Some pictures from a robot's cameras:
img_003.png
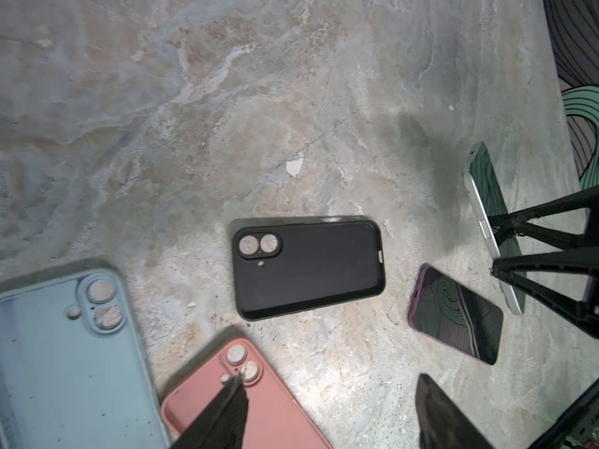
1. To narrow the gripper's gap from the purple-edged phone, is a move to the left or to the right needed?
right
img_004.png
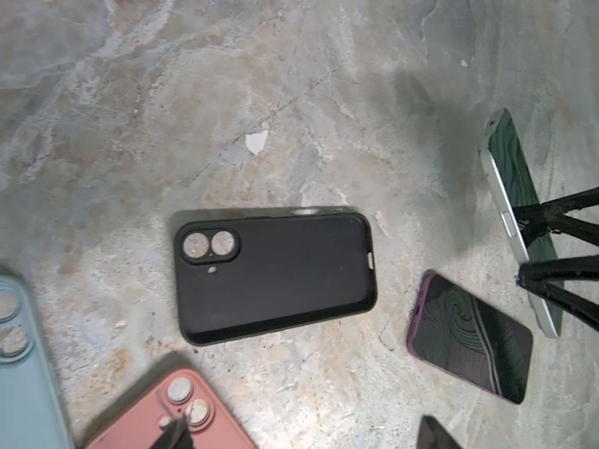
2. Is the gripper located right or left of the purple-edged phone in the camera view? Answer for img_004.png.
left
